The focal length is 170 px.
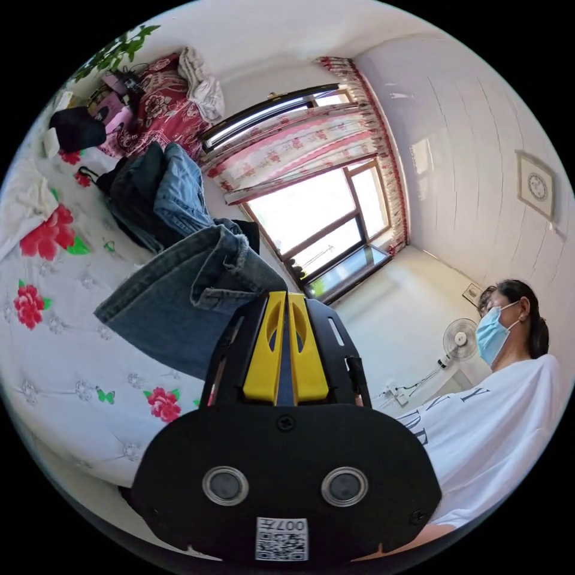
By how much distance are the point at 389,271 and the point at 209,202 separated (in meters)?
2.802

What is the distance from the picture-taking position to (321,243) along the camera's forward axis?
8.638ft

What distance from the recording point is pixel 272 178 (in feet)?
5.436

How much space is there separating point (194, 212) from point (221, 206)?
1.376 meters

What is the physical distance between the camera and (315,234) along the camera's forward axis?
247.4cm

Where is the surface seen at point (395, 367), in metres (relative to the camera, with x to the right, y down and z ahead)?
(1.328, 0.937, 1.749)

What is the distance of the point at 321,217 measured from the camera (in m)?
2.328

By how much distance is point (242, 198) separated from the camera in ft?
5.519

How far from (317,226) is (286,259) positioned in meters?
0.683

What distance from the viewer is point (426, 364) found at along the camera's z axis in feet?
5.048

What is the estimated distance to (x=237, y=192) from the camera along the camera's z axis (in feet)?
5.332

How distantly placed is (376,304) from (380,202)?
5.473 ft

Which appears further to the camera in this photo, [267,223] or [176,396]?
[267,223]

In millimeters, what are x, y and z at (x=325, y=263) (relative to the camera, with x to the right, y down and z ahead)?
(630, -498, 2890)

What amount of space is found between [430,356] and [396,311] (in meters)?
0.801

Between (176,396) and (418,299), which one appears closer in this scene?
(176,396)

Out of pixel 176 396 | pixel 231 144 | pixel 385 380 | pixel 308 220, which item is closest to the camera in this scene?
pixel 176 396

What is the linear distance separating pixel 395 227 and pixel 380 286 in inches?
40.07

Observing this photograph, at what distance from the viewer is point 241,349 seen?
7.7 cm

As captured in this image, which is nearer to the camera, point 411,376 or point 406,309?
point 411,376

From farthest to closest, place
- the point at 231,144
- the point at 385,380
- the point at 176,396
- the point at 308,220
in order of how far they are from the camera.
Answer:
the point at 308,220 > the point at 385,380 > the point at 231,144 > the point at 176,396

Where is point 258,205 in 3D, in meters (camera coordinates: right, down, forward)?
(-0.384, -1.081, 1.924)

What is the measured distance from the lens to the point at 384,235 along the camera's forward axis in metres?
2.655
